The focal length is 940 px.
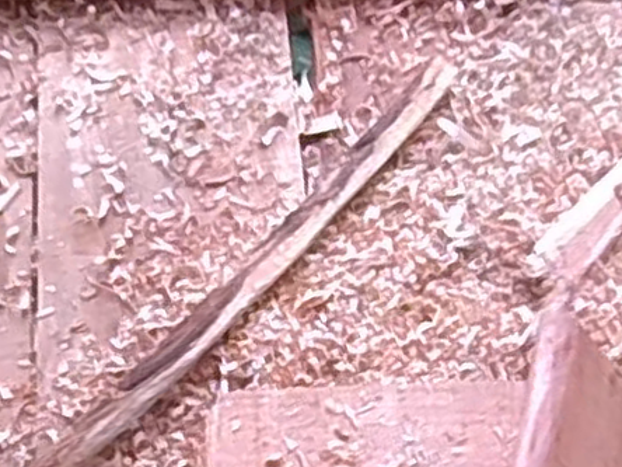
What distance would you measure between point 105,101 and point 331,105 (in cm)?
15.5

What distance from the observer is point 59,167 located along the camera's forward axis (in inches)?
24.58

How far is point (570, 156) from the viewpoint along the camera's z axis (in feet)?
2.088

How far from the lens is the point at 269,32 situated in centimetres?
67.1

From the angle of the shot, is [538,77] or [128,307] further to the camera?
[538,77]

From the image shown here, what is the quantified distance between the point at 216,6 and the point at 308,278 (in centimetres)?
21.8

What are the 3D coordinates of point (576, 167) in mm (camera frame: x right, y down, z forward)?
(177, -44, 633)

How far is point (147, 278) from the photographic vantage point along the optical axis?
59.4 cm

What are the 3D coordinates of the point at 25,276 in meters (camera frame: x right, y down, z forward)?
(-0.182, 0.028, 0.593)

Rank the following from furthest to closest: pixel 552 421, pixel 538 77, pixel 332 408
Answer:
pixel 538 77
pixel 332 408
pixel 552 421

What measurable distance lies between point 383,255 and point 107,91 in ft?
0.730

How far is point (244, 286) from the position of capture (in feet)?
1.874

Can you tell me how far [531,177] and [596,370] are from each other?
1.052 ft

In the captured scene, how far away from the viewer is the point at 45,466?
51.9 centimetres

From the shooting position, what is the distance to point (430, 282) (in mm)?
596

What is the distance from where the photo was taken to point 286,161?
633 mm

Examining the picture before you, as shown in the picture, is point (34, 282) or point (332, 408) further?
point (34, 282)

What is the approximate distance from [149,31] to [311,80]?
0.120m

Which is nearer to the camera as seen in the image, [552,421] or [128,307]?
[552,421]

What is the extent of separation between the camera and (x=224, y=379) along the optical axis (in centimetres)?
55.9

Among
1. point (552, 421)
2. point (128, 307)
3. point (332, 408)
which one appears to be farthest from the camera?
point (128, 307)

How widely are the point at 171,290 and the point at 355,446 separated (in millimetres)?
237

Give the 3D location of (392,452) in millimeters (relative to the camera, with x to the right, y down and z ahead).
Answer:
(34, 91, 386)
